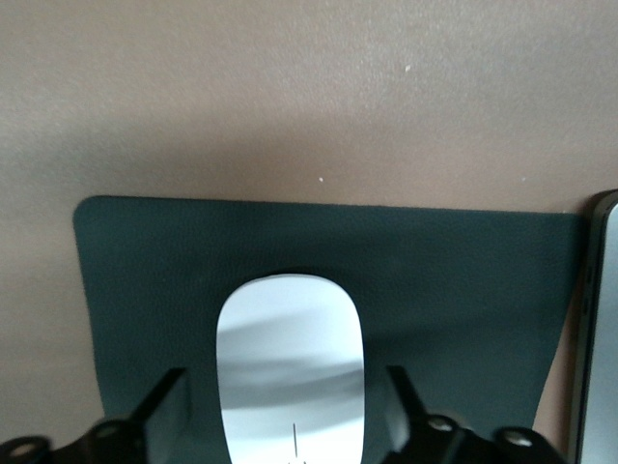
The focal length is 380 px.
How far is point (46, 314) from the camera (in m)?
0.16
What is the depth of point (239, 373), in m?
0.15
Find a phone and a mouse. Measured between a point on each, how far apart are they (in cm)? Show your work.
Phone: pixel (593, 444), depth ≈ 18.2 cm
Mouse: pixel (291, 360), depth ≈ 14.4 cm
Offset across the image ≈ 15.5 cm
Depth offset = 18.2 − 14.4 = 3.8 cm
Straight-line distance = √(offset across the image² + depth offset²) = √(15.5² + 3.8²) = 16.0 cm
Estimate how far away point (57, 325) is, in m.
0.16
